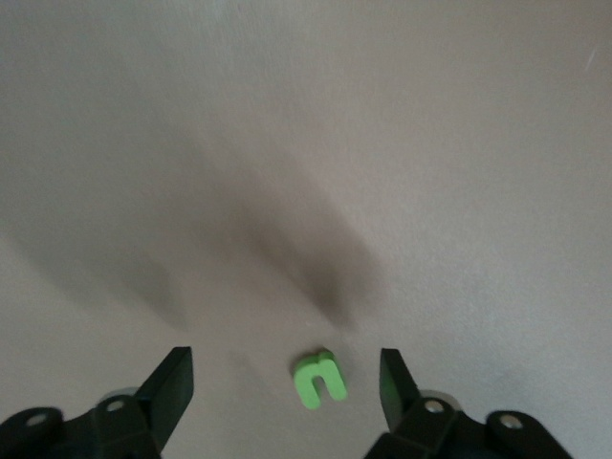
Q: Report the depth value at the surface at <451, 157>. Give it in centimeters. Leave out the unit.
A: 16.7
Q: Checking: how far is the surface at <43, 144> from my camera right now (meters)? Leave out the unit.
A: 0.166
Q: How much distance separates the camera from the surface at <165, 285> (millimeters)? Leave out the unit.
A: 179
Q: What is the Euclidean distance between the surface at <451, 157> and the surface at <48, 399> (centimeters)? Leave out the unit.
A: 23.5
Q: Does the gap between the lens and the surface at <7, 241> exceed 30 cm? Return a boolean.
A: false
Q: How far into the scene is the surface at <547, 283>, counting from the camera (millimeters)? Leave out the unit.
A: 179
